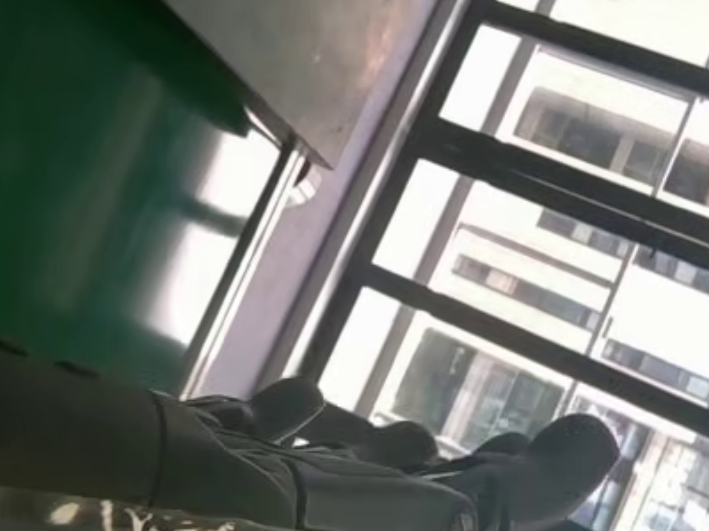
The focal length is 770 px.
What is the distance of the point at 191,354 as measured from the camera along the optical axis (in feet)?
2.50

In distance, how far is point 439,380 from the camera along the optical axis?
7.637 feet

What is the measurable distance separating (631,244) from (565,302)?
0.27 meters

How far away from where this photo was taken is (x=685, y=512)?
2.07 meters

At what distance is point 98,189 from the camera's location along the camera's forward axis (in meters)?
0.58

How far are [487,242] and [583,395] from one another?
0.54 meters

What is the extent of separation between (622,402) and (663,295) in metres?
0.34

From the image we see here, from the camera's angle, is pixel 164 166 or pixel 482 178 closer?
pixel 164 166

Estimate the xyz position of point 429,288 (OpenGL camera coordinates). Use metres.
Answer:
(0.238, -0.072, -2.388)

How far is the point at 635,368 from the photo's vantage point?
2.20 metres

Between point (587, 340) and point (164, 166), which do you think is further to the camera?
point (587, 340)

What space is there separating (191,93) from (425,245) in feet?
6.01

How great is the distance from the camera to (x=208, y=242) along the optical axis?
28.54 inches

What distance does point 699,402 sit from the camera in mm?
2131

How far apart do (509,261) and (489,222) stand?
0.456ft

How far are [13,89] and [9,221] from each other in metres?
0.09

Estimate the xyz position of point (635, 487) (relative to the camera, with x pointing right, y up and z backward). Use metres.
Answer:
(0.798, -0.630, -2.127)

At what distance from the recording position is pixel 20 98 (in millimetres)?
486

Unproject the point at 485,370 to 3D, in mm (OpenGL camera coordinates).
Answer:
(402, -317, -2303)

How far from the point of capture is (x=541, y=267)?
2321mm

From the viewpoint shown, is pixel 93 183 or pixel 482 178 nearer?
pixel 93 183
